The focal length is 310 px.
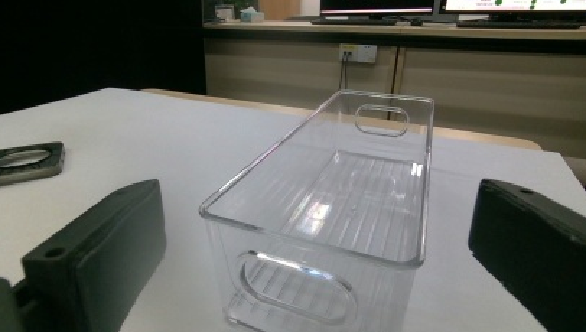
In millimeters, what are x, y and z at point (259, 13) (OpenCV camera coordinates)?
(-214, -959, 1972)

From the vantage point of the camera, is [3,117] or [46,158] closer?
[46,158]

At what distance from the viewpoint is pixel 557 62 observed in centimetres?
119.6

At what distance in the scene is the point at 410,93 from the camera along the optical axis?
1.452 metres

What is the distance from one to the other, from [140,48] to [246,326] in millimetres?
1671

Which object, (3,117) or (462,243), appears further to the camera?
(3,117)

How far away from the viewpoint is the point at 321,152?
12.34 inches

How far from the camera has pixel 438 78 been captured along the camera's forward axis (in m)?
1.380

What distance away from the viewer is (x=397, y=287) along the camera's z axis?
11.9 cm

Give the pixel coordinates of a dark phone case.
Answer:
(19, 163)

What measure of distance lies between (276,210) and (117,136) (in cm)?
31.0

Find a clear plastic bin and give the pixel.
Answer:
(329,205)

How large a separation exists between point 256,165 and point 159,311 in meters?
0.102

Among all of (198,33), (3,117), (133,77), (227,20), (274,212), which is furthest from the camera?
(227,20)

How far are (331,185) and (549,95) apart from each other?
1.387 m

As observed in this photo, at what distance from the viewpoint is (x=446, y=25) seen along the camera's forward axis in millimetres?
1373

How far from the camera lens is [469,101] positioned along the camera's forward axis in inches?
53.94

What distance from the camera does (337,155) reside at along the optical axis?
0.365 meters

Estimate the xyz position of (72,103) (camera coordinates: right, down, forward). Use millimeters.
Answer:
(-411, -117, 576)
